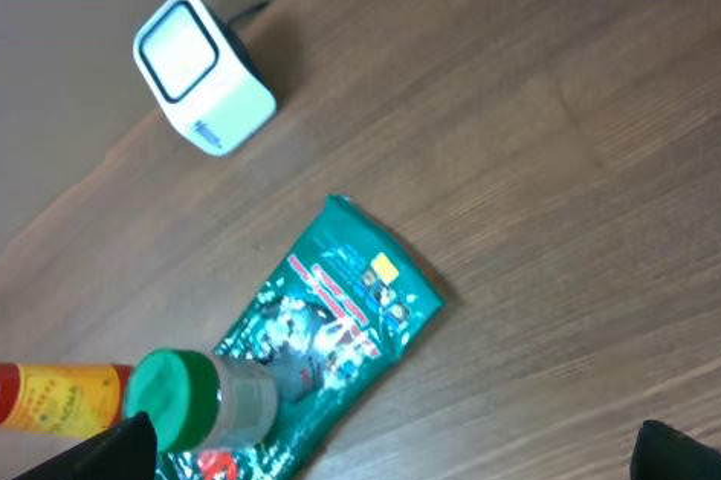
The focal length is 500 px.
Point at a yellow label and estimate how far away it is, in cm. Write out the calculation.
Position in the image: (67, 401)
Edges: (59, 434), (61, 365)
Size in the image = sqrt((61 - 59)^2 + (434 - 365)^2) = 69 px
Actual size: about 5.2 cm
Depth = focal length * actual size / size in the image = 500 * 5.2 / 69 = 37.7 cm
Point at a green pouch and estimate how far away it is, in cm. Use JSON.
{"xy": [345, 303], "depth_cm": 35.2}
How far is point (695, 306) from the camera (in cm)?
26.3
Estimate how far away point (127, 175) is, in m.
0.58
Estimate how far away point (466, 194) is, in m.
0.35
